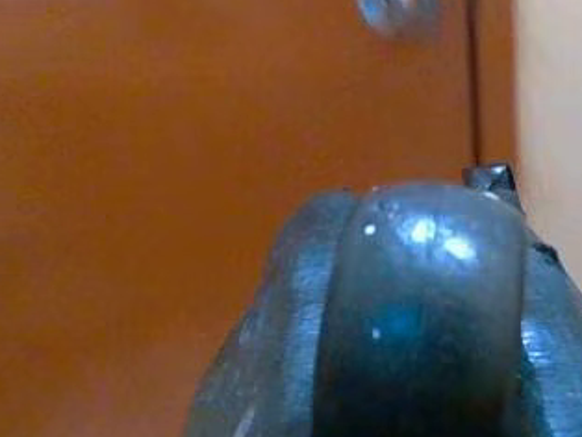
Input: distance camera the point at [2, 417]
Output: 1081 millimetres
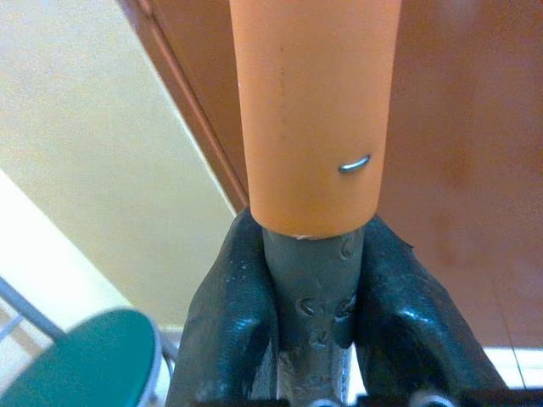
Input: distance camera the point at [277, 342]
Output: 73 millimetres
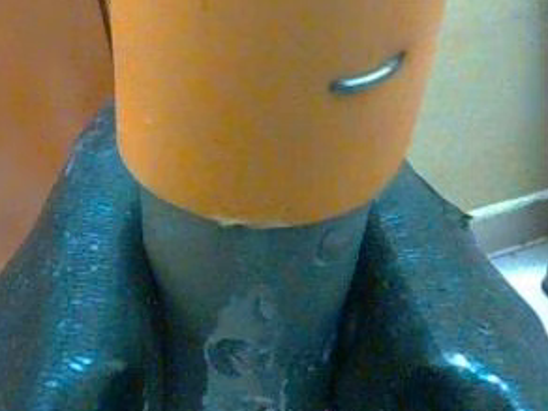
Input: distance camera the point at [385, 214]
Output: 73 millimetres
